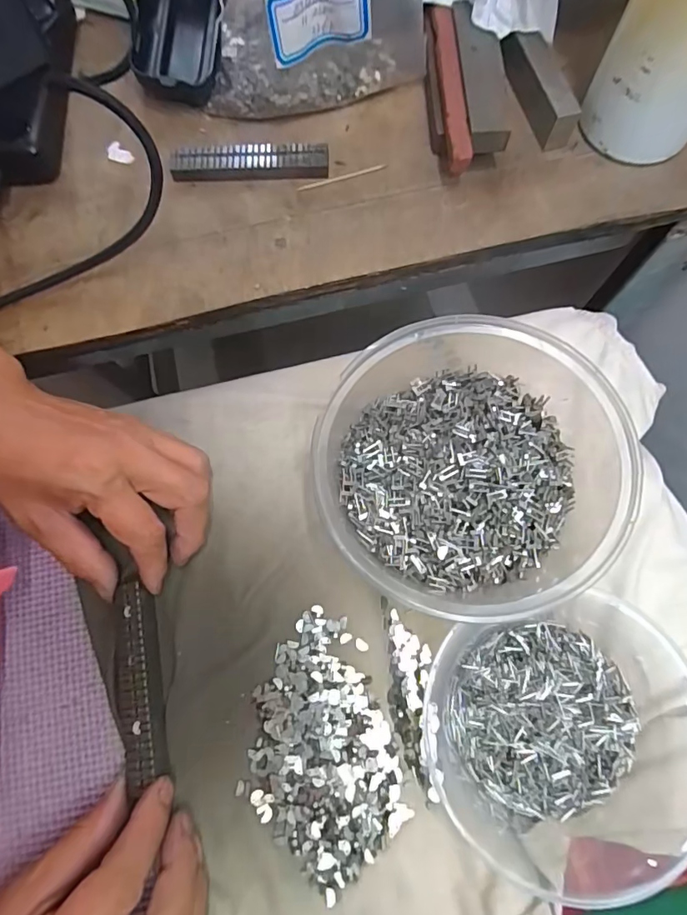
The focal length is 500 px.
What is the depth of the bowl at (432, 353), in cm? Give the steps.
Endpoints: (312, 469), (642, 469)
True size ≈ 16.3 cm
Size in the image = 642 − 312 = 330 px
Depth = focal length × true size ÷ size in the image = 500 × 16.3 ÷ 330 = 24.7 cm
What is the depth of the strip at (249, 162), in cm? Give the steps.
Endpoints: (169, 164), (328, 160)
True size ≈ 10.0 cm
Size in the image = √((328 − 169)² + (164 − 160)²) = 159 px
Depth = focal length × true size ÷ size in the image = 500 × 10.0 ÷ 159 = 31.4 cm
